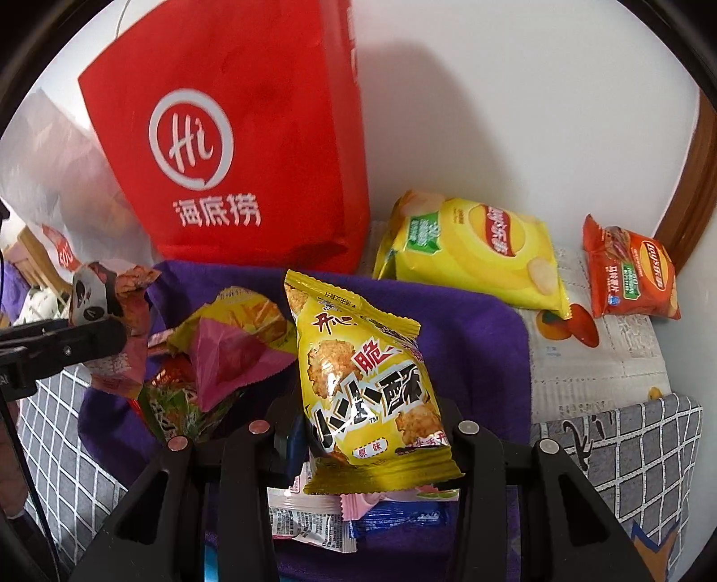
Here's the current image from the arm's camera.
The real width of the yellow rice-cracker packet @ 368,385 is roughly 4.1 cm.
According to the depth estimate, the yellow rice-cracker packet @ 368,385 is 7.7 cm from the camera.
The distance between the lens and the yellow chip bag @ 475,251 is 21.6 cm.
